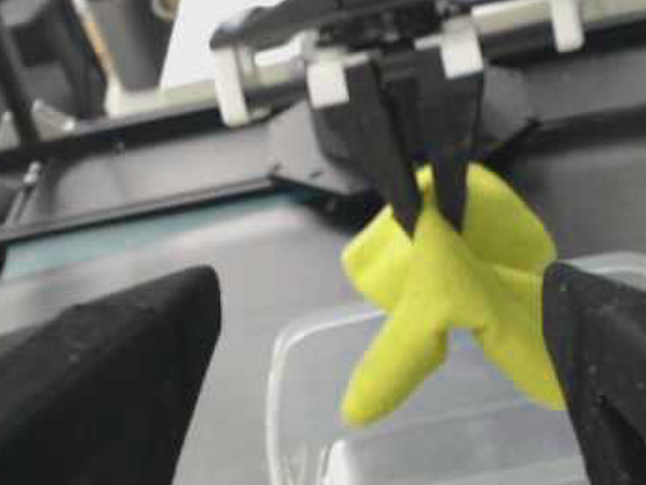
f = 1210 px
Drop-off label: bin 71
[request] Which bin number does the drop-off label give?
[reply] The label gives bin 71.
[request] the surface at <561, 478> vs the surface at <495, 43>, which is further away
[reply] the surface at <495, 43>
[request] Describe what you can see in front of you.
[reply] A black gripper reaching in from the top pinches a piece of yellow cloth, which hangs over a clear container on a grey surface. Two dark jaws show at the left and right edges of the view, and there are black frame parts with white pieces behind.
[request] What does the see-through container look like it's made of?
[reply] Clear plastic
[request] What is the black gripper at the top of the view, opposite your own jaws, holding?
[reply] A yellow cloth
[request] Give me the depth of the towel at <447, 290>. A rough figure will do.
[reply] about 45 centimeters
